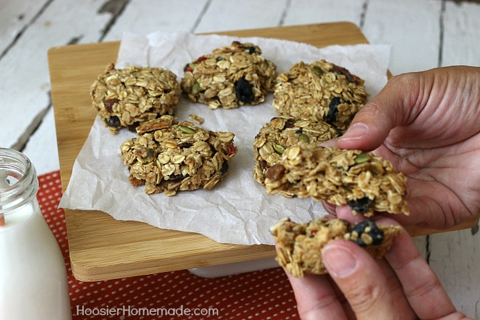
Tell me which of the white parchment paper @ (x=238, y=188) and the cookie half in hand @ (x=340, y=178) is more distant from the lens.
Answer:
white parchment paper
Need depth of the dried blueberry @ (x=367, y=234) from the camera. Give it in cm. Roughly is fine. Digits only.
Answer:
40
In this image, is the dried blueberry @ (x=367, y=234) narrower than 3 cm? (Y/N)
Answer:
Y
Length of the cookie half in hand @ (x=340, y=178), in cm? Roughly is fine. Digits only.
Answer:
7
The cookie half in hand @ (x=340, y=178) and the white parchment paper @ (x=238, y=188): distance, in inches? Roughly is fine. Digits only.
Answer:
4
